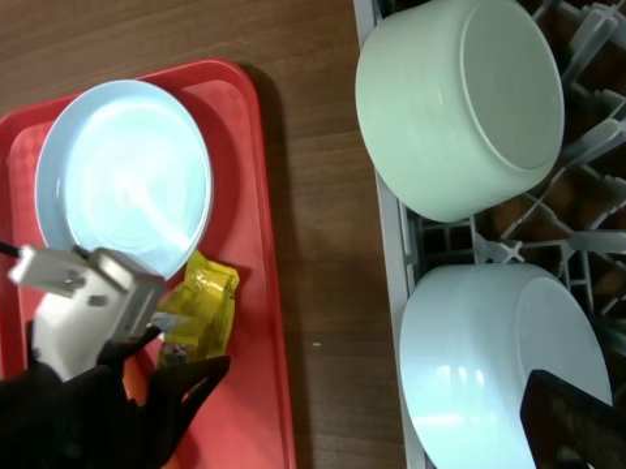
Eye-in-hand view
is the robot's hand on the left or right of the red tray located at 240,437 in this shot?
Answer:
right
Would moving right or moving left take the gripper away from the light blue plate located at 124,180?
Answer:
right
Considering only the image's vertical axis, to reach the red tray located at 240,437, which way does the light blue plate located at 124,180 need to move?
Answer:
down
